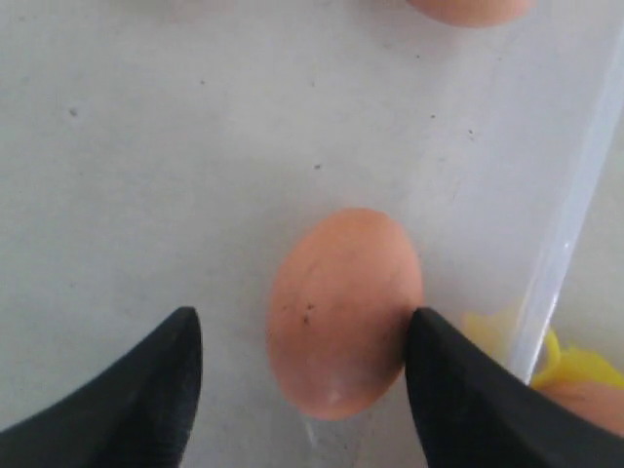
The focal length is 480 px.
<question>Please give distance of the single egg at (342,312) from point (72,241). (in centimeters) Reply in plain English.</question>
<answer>In the real scene, the single egg at (342,312) and point (72,241) are separated by 9.3 centimeters, point to point.</answer>
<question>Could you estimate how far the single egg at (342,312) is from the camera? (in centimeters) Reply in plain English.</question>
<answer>The depth of the single egg at (342,312) is 11.7 centimeters.</answer>
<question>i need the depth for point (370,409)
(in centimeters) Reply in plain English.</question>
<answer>From where the picture was taken, point (370,409) is about 16.2 centimeters away.</answer>
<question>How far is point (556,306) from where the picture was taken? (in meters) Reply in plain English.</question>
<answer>Point (556,306) has a depth from the camera of 0.168 meters.</answer>
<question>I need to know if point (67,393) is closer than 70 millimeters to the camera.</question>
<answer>No.</answer>
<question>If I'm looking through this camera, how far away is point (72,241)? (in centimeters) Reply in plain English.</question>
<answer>The camera sees point (72,241) at a depth of 15.5 centimeters.</answer>
